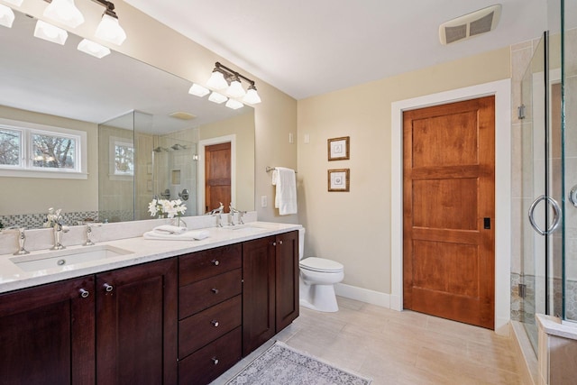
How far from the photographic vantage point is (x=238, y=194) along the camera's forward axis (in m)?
2.43

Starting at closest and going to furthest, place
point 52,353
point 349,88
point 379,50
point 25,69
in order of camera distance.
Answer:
point 52,353, point 25,69, point 379,50, point 349,88

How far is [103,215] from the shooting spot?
153cm

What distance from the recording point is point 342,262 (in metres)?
2.91

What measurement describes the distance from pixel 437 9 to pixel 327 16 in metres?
0.70

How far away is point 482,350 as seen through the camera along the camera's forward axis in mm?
1893

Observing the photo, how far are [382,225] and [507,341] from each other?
49.9 inches

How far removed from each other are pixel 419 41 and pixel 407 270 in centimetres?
205

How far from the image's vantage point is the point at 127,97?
5.47 feet

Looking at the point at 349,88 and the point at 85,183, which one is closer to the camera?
the point at 85,183

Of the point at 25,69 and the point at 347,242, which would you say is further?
the point at 347,242

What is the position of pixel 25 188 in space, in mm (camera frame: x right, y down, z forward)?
(-1303, -18, 1280)

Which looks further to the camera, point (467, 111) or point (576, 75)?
point (467, 111)

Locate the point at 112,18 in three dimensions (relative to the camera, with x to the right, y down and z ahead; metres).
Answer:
(-0.97, -0.96, 1.42)

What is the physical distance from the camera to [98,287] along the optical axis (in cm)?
104

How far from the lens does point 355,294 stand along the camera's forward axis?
9.20 feet

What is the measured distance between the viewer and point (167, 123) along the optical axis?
1905 millimetres

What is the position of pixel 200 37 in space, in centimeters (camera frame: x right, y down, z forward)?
(-67, -118, 196)

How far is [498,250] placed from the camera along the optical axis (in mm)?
2113

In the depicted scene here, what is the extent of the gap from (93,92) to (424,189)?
2692 mm

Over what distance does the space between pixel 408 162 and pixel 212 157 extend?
187 centimetres

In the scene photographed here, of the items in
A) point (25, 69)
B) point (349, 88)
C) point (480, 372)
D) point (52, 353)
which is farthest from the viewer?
point (349, 88)

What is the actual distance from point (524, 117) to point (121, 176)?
291cm
